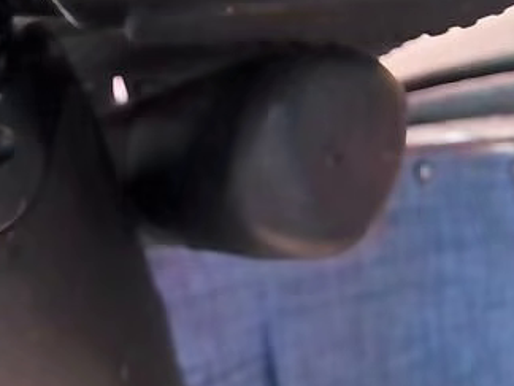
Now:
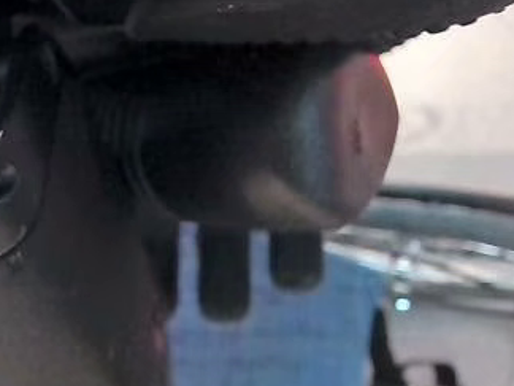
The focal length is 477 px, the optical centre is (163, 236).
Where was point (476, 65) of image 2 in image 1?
out of view
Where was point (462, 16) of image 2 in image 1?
on the gripper
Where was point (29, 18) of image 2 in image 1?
on the gripper
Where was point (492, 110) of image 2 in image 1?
out of view
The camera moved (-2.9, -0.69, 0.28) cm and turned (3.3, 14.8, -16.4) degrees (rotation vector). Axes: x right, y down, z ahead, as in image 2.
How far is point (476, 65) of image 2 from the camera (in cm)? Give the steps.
Match in image 1: out of view, so can't triangulate
Depth ~ 76.4 cm
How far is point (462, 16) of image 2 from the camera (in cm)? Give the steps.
Match in image 1: it moves with the camera, so can't triangulate
Depth ~ 5.3 cm
